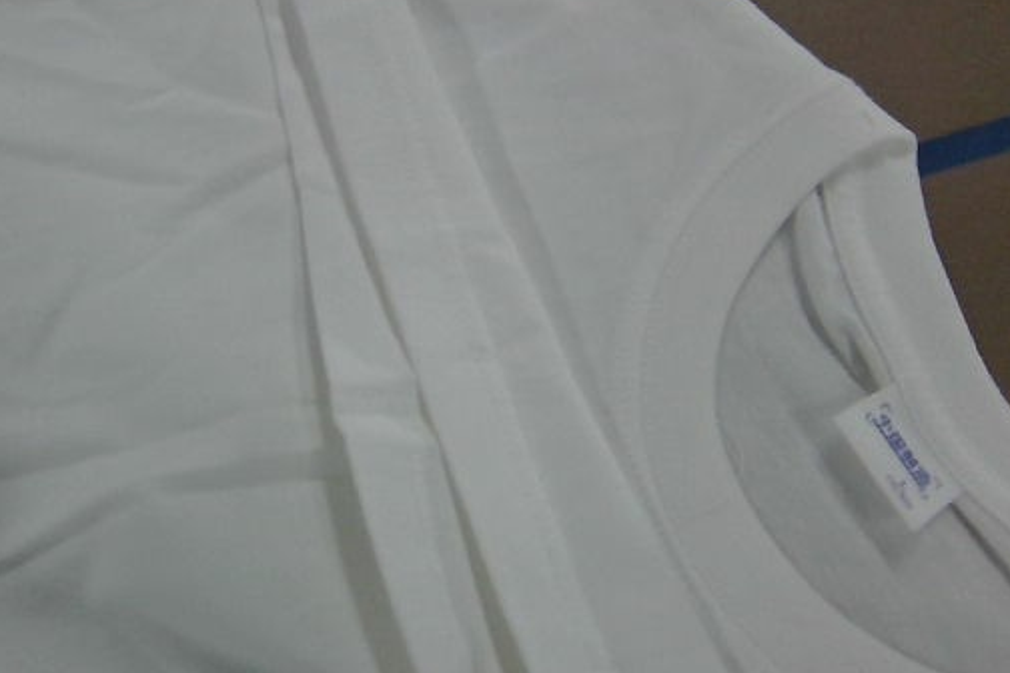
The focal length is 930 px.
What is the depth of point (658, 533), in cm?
22.6
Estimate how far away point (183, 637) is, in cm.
21.7
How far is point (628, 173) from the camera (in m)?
0.26
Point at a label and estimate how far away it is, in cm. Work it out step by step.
Location: (880, 431)
Endpoints: (863, 401), (934, 514)
Size in the image = sqrt((934 - 863)^2 + (514 - 401)^2) = 133 px
Actual size: about 3.2 cm
Distance from the camera = focal length * actual size / size in the image = 930 * 3.2 / 133 = 22.4 cm
